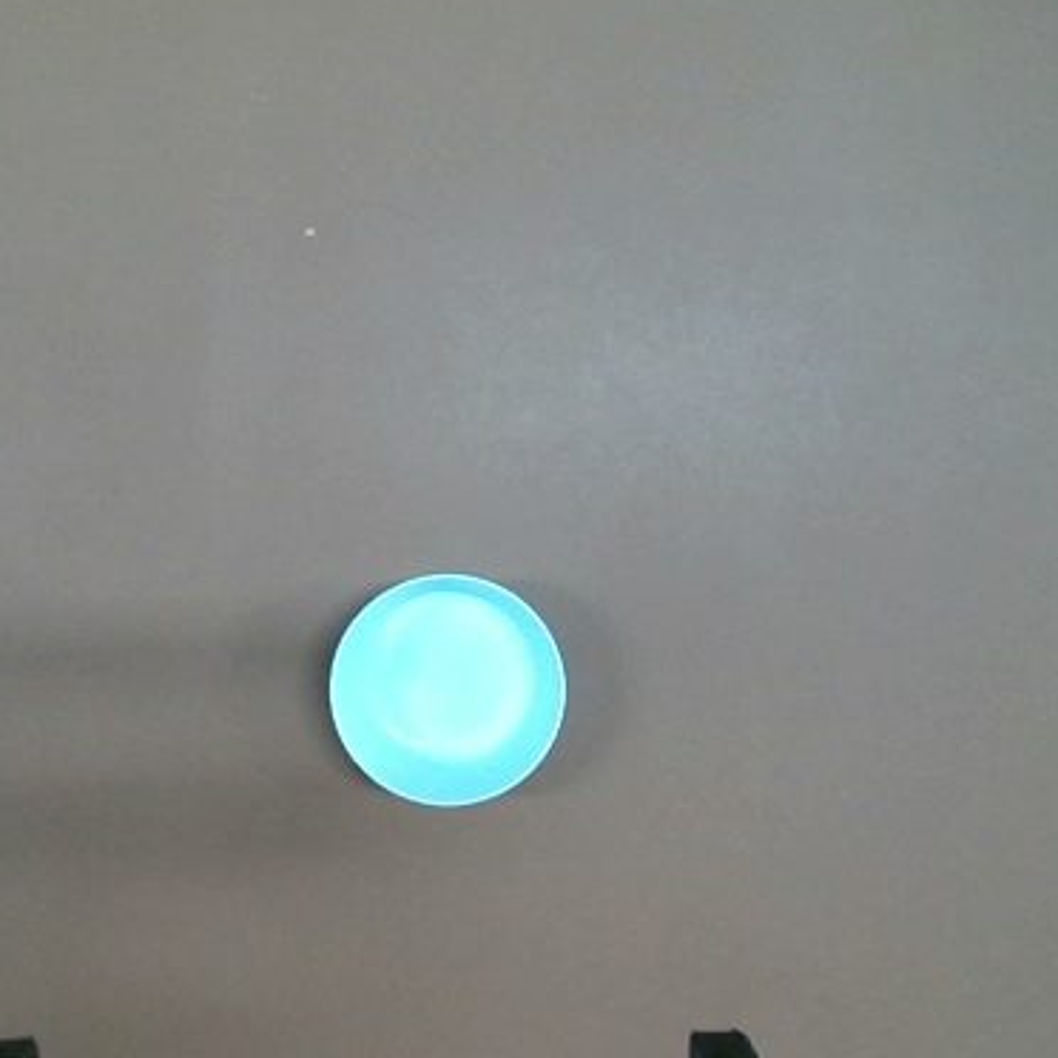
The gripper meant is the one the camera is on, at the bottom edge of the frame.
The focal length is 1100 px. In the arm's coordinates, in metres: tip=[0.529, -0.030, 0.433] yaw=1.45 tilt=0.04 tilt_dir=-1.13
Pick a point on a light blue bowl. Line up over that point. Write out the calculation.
Light blue bowl: at (447, 669)
Where the gripper would land: (438, 653)
Offset right in the picture ≈ 0.005 m
Offset up in the picture ≈ -0.008 m
Picture right, in the arm's axes = (cos(yaw), sin(yaw)) = (cos(1.45), sin(1.45)) = (0.121, 0.993)
Picture up, in the arm's axes = (-sin(yaw), cos(yaw)) = (-0.993, 0.121)
Move = offset right × picture right + offset up × picture up = 0.005 × (0.121, 0.993) + (-0.008) × (-0.993, 0.121) = (0.009, 0.004) m
New position = tip + move = (0.529, -0.030) + (0.009, 0.004) = (0.538, -0.026) m
Length of the move = √(0.009² + 0.004²) = 0.010 m
Lined up already (within 0.02 m)? 0.010 < 0.02, so yes
